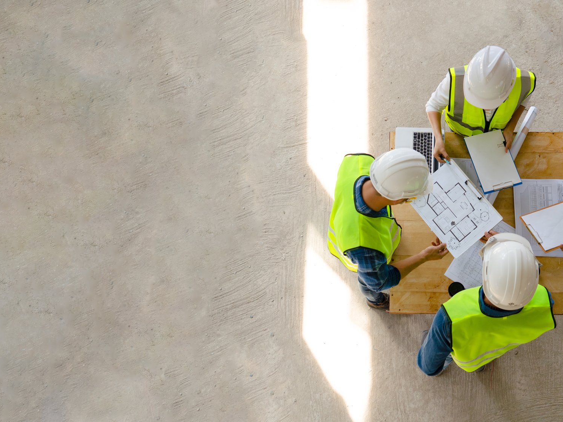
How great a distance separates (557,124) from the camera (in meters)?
3.79

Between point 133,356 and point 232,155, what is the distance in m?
2.00

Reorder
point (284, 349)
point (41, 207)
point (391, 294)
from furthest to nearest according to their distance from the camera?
point (41, 207)
point (284, 349)
point (391, 294)

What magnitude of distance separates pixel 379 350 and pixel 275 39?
10.4 feet

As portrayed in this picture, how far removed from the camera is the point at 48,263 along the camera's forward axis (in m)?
4.23

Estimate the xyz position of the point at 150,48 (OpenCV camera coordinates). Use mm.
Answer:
(-1356, -1694, 4651)

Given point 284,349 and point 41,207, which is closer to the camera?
point 284,349

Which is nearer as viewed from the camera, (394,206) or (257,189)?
(394,206)

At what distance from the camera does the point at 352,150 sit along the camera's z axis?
4.02 metres

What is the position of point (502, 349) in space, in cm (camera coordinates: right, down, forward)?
(125, 79, 237)

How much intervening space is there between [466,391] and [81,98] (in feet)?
14.9

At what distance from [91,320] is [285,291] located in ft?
5.77

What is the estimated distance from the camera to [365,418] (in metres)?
3.42

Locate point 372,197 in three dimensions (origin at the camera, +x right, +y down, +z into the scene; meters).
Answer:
(0.46, -0.07, 2.17)

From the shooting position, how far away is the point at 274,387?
11.9ft

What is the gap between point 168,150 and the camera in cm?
433

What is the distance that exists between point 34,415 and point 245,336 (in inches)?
76.1

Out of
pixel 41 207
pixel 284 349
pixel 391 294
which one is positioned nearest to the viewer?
pixel 391 294

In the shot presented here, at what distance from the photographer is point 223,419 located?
11.9 ft

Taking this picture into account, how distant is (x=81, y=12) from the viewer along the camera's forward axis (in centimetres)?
488

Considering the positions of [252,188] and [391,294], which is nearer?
[391,294]

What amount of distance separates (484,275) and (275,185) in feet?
7.50

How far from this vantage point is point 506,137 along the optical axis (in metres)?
2.69
